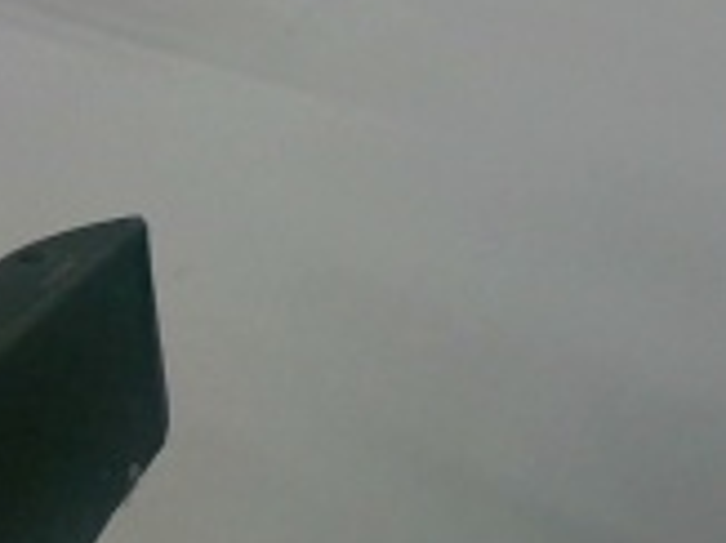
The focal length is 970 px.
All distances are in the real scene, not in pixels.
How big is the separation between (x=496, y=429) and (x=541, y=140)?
6.1 centimetres

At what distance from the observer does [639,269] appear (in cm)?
17.1

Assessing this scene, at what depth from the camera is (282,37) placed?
22.9 centimetres

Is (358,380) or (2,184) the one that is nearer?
(358,380)

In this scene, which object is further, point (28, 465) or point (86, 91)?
point (86, 91)

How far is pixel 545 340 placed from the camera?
0.558ft

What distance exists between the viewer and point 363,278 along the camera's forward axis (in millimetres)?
189

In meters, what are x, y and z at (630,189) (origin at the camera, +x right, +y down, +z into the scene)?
(0.051, -0.016, 0.180)

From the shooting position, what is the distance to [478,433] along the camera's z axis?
166mm

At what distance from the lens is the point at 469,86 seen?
0.20 metres

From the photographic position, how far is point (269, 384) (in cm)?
18.3

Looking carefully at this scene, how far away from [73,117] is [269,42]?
1.91 inches

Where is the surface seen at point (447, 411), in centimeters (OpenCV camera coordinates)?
(1.5, 2.4, 17.0)

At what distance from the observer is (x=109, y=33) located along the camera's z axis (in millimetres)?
248

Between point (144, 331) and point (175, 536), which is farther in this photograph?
point (175, 536)

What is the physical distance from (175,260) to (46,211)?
37 mm

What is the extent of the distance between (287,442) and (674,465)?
0.220 feet

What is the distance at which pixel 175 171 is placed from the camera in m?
0.22

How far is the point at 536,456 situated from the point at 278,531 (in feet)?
0.15

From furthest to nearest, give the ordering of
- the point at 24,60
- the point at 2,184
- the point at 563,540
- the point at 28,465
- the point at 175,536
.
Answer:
the point at 24,60 → the point at 2,184 → the point at 175,536 → the point at 563,540 → the point at 28,465

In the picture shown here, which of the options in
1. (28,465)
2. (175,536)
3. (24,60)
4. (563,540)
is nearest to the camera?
(28,465)

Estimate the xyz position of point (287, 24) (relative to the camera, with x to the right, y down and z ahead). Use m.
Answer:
(-0.017, -0.059, 0.231)

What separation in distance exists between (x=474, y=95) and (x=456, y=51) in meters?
0.01
